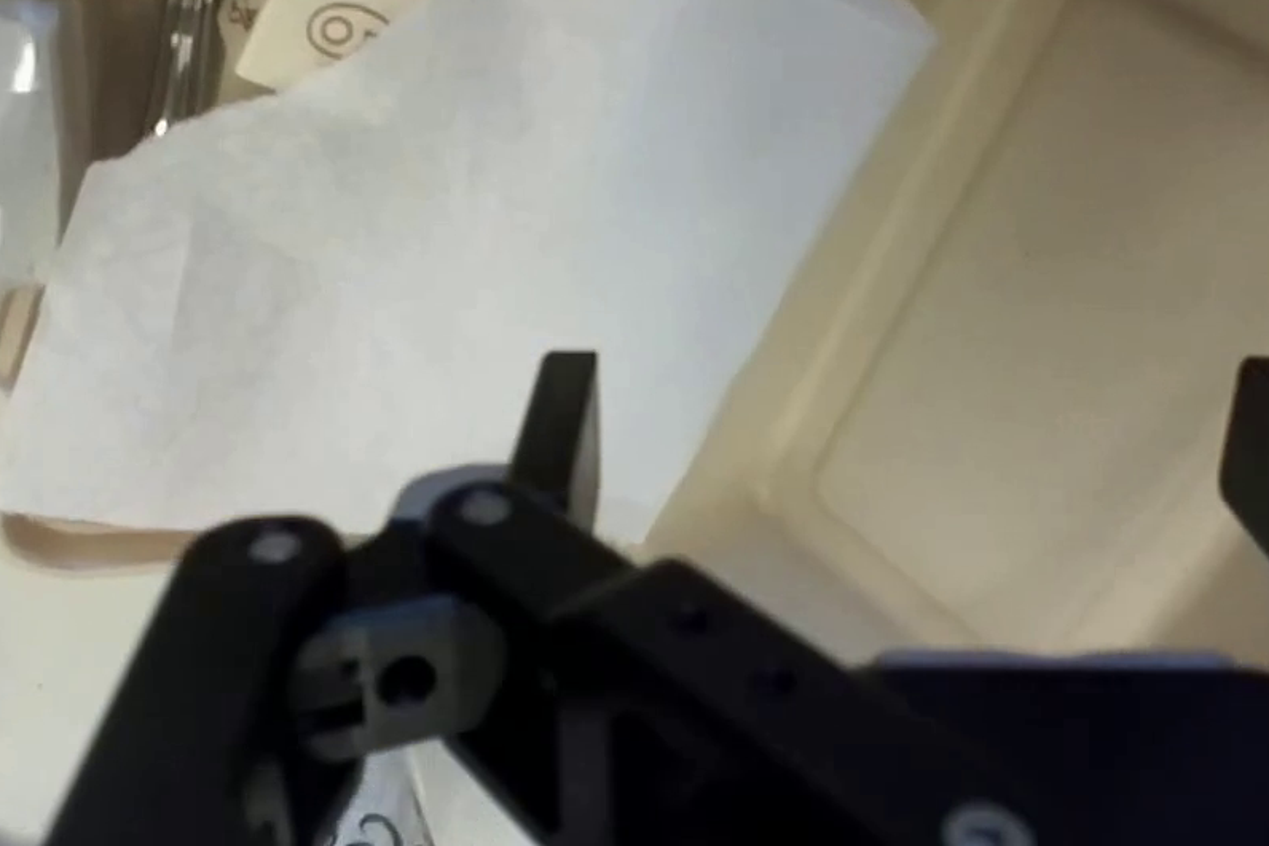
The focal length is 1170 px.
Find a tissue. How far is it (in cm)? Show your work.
Location: (458, 177)
Edge pixels: (214, 112), (721, 404)
Apparent size = sqrt((721 - 214)^2 + (404 - 112)^2) = 585 px
Real size: about 12.5 cm
Depth = focal length * real size / apparent size = 1170 * 12.5 / 585 = 25.0 cm
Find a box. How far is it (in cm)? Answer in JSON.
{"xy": [1143, 290], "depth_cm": 26.2}
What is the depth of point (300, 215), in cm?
23.7
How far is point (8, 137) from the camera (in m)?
0.202
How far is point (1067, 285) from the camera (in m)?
0.273
